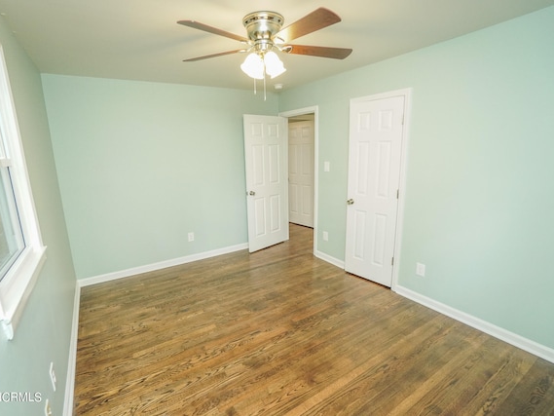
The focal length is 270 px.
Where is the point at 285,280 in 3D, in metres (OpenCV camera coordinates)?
(0.10, 0.87, 3.28)

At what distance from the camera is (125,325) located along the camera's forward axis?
2414 mm

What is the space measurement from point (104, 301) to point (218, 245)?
1653 millimetres

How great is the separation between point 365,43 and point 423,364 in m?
2.54

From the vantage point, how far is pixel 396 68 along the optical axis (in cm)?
269

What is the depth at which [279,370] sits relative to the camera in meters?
1.92

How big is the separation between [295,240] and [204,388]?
10.4 ft

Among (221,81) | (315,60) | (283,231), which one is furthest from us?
(283,231)

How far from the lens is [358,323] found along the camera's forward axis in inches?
96.8

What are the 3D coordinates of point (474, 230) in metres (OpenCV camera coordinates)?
(1.65, 0.19, 2.34)

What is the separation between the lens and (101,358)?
2.02m

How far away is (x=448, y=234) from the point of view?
2.52 metres

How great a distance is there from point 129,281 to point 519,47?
4.27m

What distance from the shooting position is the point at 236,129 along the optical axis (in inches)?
157

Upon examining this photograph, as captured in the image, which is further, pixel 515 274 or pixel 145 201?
pixel 145 201

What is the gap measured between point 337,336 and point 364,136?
81.9 inches

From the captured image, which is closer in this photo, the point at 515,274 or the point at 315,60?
the point at 515,274

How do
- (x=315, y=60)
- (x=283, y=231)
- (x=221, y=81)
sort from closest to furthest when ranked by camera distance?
(x=315, y=60)
(x=221, y=81)
(x=283, y=231)

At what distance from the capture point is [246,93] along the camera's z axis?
4.02m

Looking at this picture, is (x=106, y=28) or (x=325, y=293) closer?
(x=106, y=28)

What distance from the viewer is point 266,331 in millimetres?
2342

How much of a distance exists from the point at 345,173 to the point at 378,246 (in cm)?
96

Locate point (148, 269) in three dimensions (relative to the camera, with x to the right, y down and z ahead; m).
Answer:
(-1.71, 0.82, 3.52)
